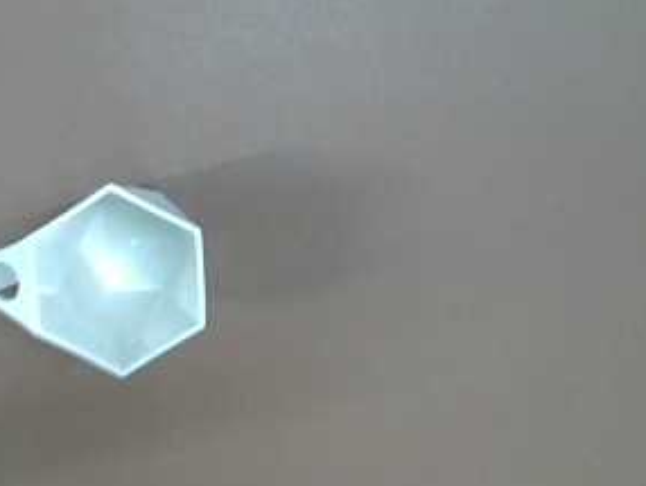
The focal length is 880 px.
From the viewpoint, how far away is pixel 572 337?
518 millimetres

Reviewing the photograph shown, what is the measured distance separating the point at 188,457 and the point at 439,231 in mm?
193

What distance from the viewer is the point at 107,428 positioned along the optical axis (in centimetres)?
49.3

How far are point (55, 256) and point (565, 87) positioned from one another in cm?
28.7

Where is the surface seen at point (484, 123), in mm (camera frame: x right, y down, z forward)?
(86, -65, 490)

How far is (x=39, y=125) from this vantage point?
0.459 m

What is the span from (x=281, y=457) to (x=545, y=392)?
0.157m

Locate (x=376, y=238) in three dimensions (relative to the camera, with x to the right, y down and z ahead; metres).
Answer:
(0.028, -0.002, 0.494)

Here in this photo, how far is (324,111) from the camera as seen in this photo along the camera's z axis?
47.8 cm

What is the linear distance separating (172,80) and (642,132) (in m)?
0.257

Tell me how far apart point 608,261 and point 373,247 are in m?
0.132

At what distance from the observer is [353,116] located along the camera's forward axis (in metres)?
0.481

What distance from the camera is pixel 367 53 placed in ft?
1.561

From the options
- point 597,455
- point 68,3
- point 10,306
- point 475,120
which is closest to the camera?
point 10,306

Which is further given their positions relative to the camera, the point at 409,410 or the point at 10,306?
the point at 409,410

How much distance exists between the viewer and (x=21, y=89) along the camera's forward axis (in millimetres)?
454

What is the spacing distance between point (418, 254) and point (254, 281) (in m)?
0.093

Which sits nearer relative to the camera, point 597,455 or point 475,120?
point 475,120

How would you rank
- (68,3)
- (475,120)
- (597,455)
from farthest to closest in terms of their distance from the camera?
(597,455) → (475,120) → (68,3)

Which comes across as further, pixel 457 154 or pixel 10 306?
pixel 457 154

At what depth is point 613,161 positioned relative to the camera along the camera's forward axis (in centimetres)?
50.3

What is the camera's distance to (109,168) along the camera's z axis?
1.536ft

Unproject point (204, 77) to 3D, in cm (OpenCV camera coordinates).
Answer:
(-6.4, -8.9, 46.6)
